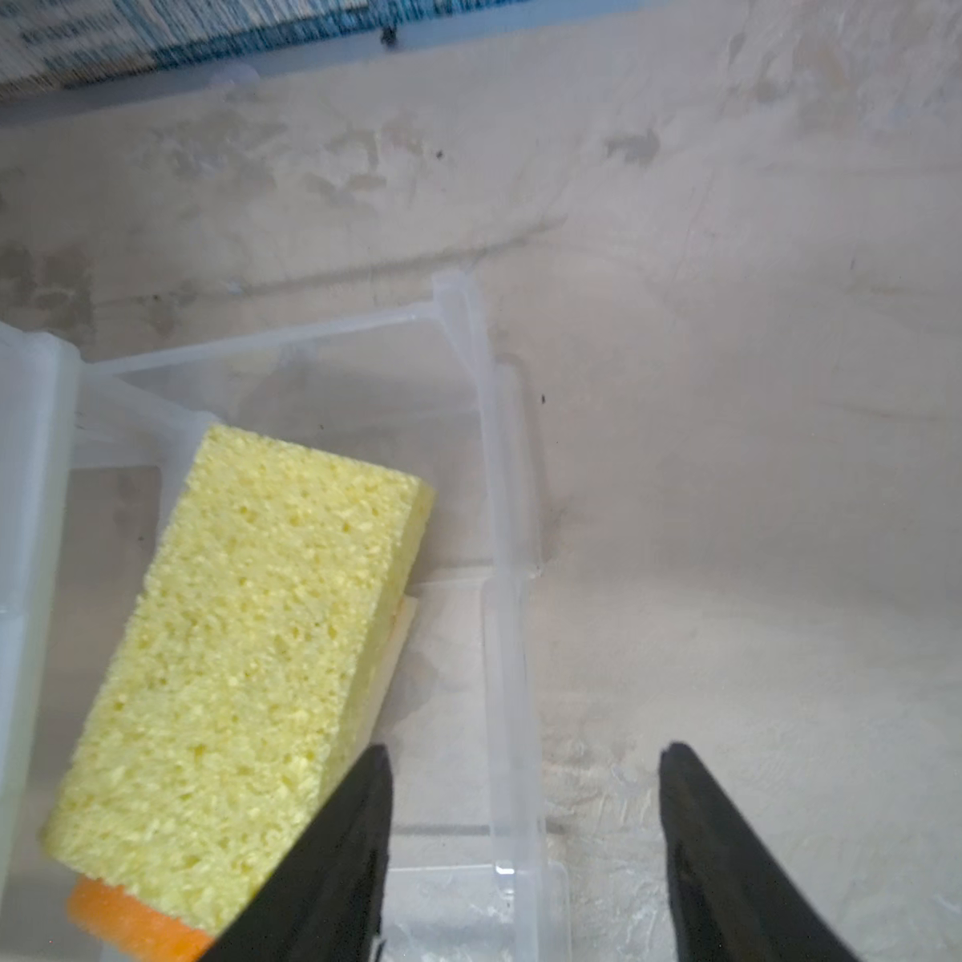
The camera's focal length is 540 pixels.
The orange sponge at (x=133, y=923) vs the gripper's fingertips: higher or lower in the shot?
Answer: lower
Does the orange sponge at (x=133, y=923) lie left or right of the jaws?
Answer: left
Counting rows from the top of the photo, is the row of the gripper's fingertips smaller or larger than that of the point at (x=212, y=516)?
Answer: larger
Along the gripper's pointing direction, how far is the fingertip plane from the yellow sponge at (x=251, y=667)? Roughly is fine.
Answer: about 5 centimetres
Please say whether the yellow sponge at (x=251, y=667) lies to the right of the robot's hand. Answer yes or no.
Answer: no
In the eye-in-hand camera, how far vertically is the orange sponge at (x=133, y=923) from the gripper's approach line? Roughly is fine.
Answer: down by 9 centimetres
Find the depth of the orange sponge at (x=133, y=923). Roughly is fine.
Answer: about 16 centimetres
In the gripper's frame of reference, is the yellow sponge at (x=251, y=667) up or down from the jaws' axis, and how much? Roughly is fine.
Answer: down by 3 centimetres
